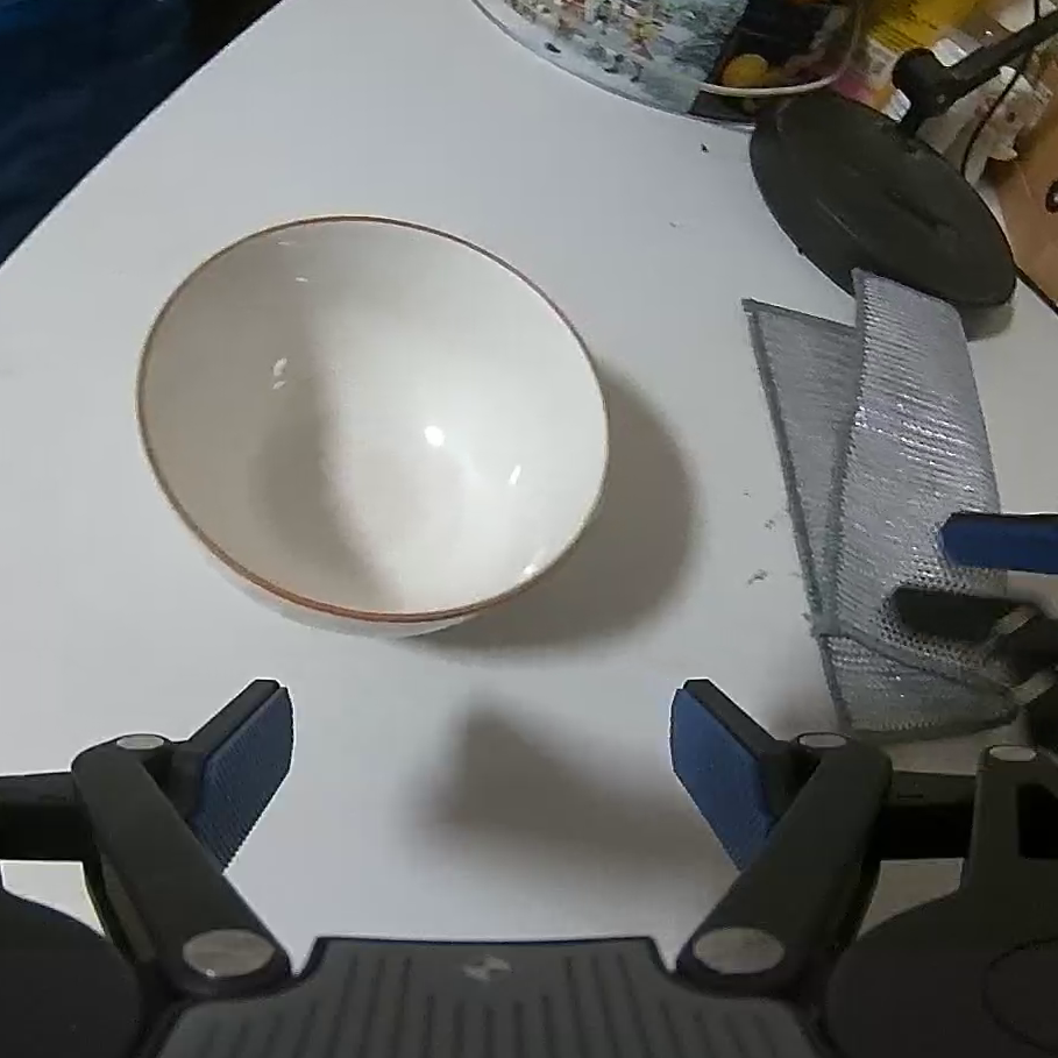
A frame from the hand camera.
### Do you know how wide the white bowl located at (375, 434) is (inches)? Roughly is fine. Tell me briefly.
The white bowl located at (375, 434) measures 4 in across.

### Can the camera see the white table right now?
yes

